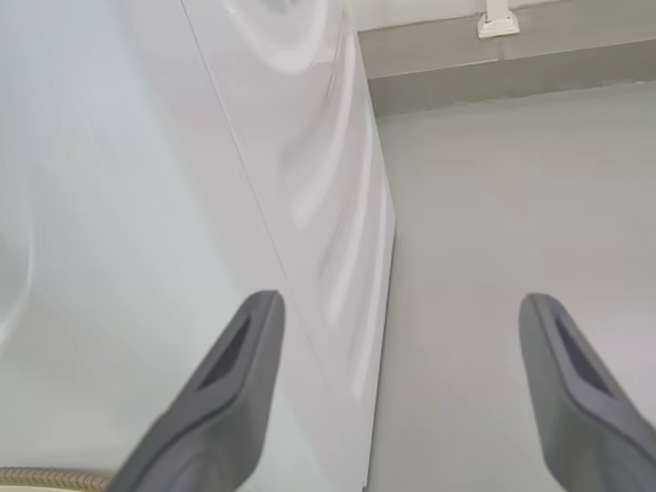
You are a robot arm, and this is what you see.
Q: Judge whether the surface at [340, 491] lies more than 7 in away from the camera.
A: Yes.
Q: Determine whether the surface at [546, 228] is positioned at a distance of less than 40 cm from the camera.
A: No.
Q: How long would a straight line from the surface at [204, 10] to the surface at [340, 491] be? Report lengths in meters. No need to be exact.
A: About 0.34 m.
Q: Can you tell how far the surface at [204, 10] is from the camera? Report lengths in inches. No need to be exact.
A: About 12 in.
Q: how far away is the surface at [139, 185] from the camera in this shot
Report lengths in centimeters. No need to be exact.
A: About 28 cm.
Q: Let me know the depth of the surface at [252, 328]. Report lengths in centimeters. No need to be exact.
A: About 10 cm.
